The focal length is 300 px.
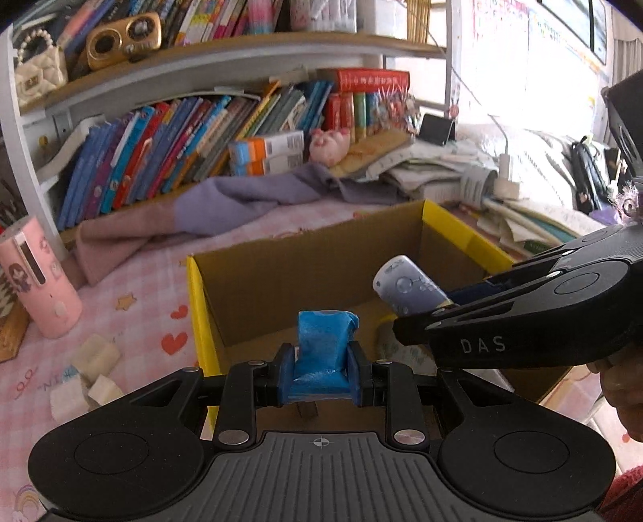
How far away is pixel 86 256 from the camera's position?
0.380 m

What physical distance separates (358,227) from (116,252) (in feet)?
1.325

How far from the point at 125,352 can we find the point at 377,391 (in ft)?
1.063

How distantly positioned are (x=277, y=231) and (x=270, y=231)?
0.041ft

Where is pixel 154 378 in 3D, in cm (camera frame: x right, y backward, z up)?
(-17.7, -26.7, -10.7)

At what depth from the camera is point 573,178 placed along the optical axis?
44.65 inches

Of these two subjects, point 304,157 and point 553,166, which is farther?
point 553,166

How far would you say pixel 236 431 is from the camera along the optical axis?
0.203 ft

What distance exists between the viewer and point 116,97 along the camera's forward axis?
504 mm

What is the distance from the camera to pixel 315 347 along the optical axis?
0.142 m

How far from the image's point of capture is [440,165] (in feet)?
1.661

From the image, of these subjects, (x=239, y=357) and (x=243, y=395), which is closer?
(x=243, y=395)

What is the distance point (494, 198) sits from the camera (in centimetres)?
45.5

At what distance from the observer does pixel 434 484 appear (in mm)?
44

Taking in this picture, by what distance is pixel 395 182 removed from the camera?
0.543m

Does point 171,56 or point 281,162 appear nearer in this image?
point 171,56

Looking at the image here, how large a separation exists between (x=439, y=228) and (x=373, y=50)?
0.591 metres

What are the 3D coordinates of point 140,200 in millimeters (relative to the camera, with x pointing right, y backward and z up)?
(-385, -535, 161)

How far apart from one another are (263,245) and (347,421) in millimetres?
166

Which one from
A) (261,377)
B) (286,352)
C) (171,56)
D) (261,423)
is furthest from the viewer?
(171,56)

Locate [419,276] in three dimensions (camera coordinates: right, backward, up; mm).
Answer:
(60, -180, 0)

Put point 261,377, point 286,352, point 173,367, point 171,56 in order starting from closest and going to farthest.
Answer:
point 261,377
point 286,352
point 173,367
point 171,56

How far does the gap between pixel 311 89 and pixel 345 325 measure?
62.0cm
